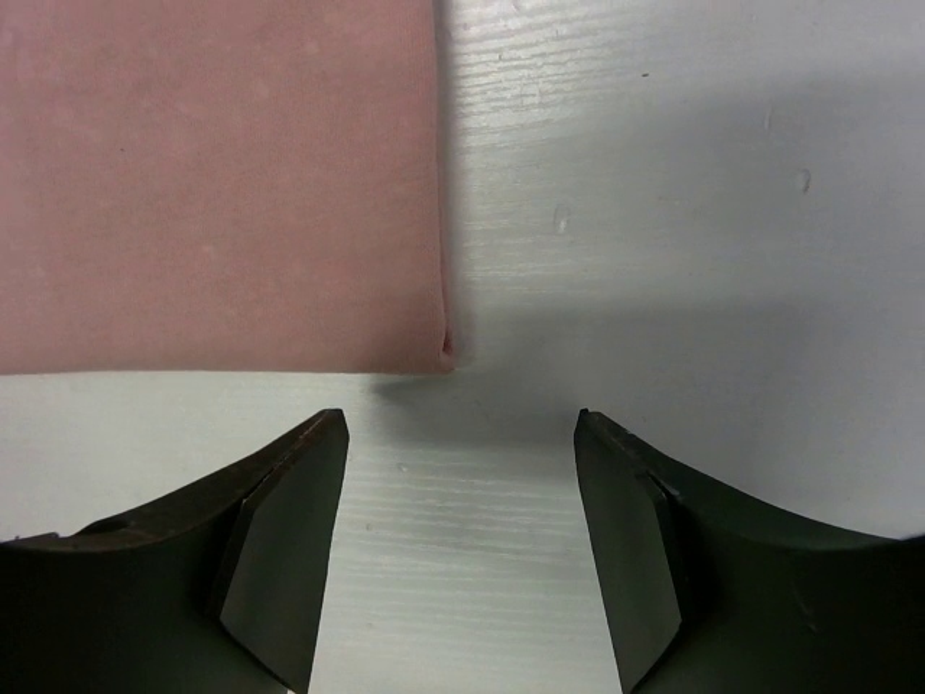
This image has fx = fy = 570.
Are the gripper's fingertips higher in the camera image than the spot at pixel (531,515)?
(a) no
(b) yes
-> b
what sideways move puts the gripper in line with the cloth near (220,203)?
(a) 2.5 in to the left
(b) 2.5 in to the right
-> a
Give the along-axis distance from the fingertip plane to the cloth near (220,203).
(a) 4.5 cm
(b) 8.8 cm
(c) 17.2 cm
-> a
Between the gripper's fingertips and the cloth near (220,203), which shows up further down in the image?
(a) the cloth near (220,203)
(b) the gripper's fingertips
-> b
